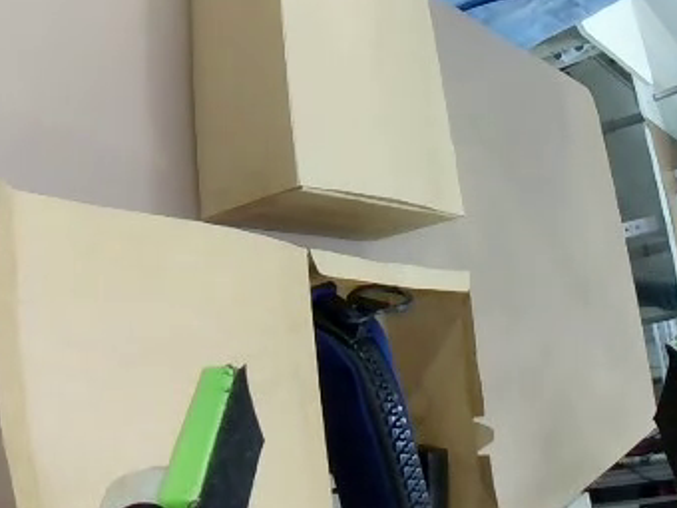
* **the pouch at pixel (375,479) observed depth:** 40.4 centimetres
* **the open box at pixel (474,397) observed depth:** 52.3 centimetres
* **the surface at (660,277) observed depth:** 194.8 centimetres
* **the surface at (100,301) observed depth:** 27.1 centimetres
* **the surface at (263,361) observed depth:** 34.4 centimetres
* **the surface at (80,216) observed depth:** 27.3 centimetres
